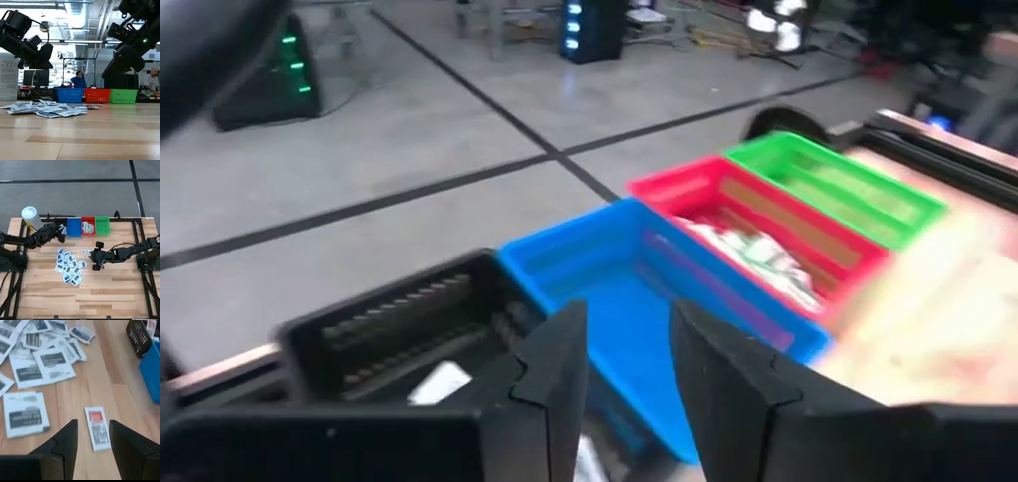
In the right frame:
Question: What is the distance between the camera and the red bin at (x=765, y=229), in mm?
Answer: 352

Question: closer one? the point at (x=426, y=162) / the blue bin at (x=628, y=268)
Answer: blue bin at (x=628, y=268)

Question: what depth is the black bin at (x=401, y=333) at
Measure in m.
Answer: 0.243

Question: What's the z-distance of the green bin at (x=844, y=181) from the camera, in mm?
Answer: 401

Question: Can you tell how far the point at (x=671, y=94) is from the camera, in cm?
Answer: 310.3

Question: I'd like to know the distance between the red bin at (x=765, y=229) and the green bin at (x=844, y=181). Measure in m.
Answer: 0.116

